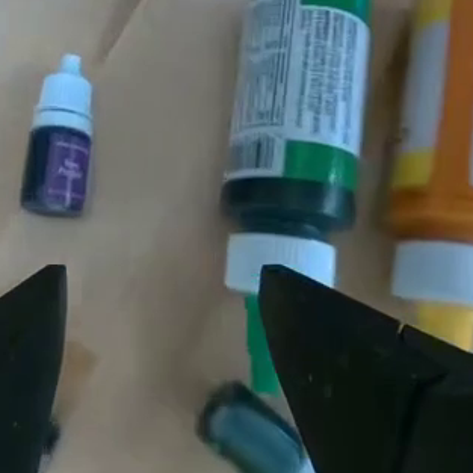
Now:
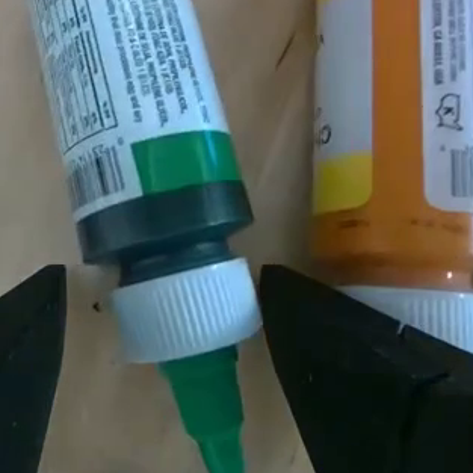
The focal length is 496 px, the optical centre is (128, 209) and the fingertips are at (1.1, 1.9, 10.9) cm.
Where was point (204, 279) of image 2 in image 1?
[301, 246]
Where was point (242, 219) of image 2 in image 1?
[345, 219]
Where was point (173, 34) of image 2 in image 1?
[344, 74]
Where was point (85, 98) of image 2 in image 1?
[265, 99]
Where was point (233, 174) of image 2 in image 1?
[350, 184]
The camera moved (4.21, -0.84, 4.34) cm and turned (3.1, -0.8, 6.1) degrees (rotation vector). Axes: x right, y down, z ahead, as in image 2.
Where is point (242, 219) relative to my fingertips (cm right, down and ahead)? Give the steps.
In image 1: (345, 219)
Lens distortion: small
With the camera's turn undone = (345, 219) rotated by (-3.1, 0.8, -6.1) degrees = (355, 222)
Disparity in x = 355 − 242 = 113 px
Pixels from centre = 355 − 128 = 227 px
Depth = (focal length × move right − pixels from centre × move ahead) ÷ disparity = (496 × 4.21 − 227 × 4.34) ÷ 113 = (2088.16 − 985.18) ÷ 113 = 1102.98 ÷ 113 = 9.8 cm
Right of the camera = (x − centre x) × depth ÷ focal length = (242 − 128) × 9.8 ÷ 496 = 2.3 cm
Down from the camera = (y − centre y) × depth ÷ focal length = (219 − 209) × 9.8 ÷ 496 = 0.2 cm
Offset = (right, down, depth) − fingertips = (2.3, 0.2, 9.8) − (1.1, 1.9, 10.9) = (1.2, -1.7, -1.1) cm
Between the fingers? no
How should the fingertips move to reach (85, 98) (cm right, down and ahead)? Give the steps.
In image 1: (265, 99)
Lens distortion: small
With the camera's turn undone = (265, 99) rotated by (-3.1, 0.8, -6.1) degrees = (260, 112)
Disparity in x = 260 − 85 = 175 px
Pixels from centre = 260 − 128 = 132 px
Depth = (focal length × move right − pixels from centre × move ahead) ÷ disparity = (496 × 4.21 − 132 × 4.34) ÷ 175 = (2088.16 − 572.88) ÷ 175 = 1515.28 ÷ 175 = 8.7 cm
Right of the camera = (x − centre x) × depth ÷ focal length = (85 − 128) × 8.7 ÷ 496 = -0.8 cm
Down from the camera = (y − centre y) × depth ÷ focal length = (98 − 209) × 8.7 ÷ 496 = -1.9 cm
Offset = (right, down, depth) − fingertips = (-0.8, -1.9, 8.7) − (1.1, 1.9, 10.9) = (-1.9, -3.8, -2.2) cm
Between the fingers? no
